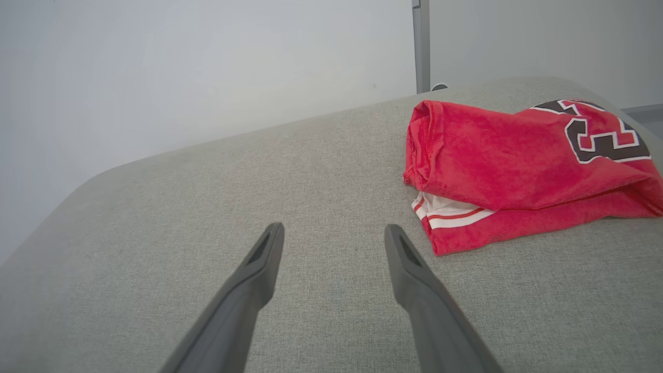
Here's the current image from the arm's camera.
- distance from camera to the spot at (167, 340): 9.6 inches
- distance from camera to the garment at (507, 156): 9.2 inches
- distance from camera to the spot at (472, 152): 10.0 inches
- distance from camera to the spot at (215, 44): 23.7 inches
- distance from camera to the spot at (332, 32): 22.5 inches
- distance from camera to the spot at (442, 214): 9.2 inches
